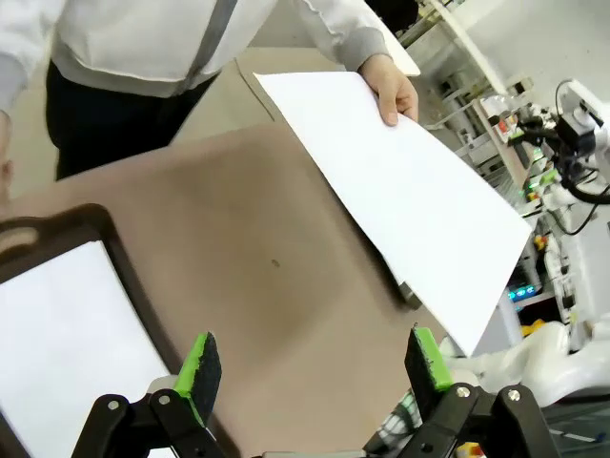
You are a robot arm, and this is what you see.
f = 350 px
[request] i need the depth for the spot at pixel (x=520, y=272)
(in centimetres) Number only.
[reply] 212.2
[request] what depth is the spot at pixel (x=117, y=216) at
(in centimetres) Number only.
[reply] 41.8
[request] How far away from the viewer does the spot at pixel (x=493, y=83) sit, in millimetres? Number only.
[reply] 2681
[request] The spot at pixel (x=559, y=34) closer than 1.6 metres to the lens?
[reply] no
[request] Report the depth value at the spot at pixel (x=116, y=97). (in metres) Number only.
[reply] 0.490
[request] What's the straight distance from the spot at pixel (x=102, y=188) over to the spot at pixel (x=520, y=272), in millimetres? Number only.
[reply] 2542
